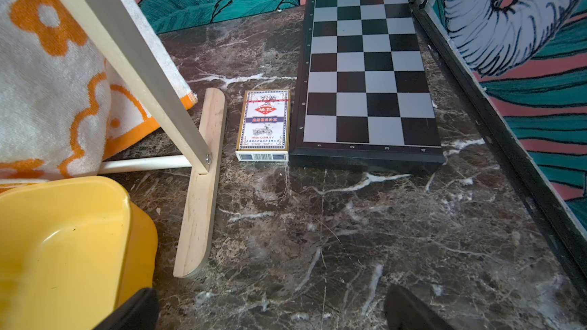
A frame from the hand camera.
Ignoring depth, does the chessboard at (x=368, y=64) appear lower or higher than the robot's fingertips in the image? higher
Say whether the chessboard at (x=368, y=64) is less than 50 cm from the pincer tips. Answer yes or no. yes
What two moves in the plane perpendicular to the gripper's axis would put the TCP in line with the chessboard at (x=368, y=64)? 11.7 cm to the right / 7.0 cm up
